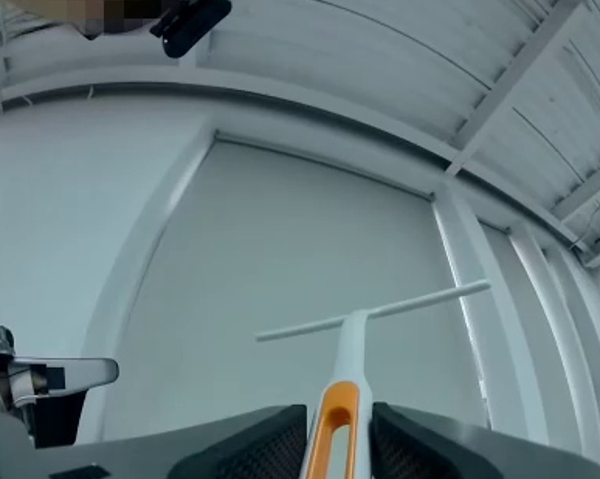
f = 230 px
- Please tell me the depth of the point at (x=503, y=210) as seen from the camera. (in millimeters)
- The depth is 1580 mm.
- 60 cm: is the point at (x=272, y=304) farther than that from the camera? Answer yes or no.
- yes
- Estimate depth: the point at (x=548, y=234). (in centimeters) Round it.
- Roughly 169 cm from the viewpoint.
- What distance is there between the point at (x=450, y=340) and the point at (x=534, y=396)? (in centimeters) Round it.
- Straight line: 51 cm.
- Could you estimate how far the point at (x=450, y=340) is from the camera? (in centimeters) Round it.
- 85 cm or so.
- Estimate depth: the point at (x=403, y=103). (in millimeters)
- Roughly 1431 mm from the viewpoint.
